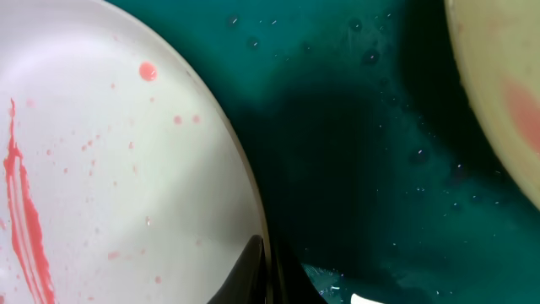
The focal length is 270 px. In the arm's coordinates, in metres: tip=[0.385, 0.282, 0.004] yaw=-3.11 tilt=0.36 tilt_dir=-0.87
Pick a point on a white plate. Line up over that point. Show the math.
White plate: at (118, 152)
Going straight down, the gripper lands at: (270, 245)
Error right in the picture ≈ -0.062 m
Error up in the picture ≈ 0.032 m
Picture right, in the arm's axes = (cos(yaw), sin(yaw)) = (cos(-3.11), sin(-3.11)) = (-1.000, -0.032)
Picture up, in the arm's axes = (-sin(yaw), cos(yaw)) = (0.032, -1.000)
Move = error right · picture right + error up · picture up = -0.062 · (-1.000, -0.032) + 0.032 · (0.032, -1.000) = (0.063, -0.030) m
Goal = tip + move = (0.385, 0.282) + (0.063, -0.030) = (0.448, 0.252) m
Distance to move = √(0.063² + (-0.030)²) = 0.070 m
Lined up before moving (within 0.02 m)? 0.070 ≥ 0.02, so no
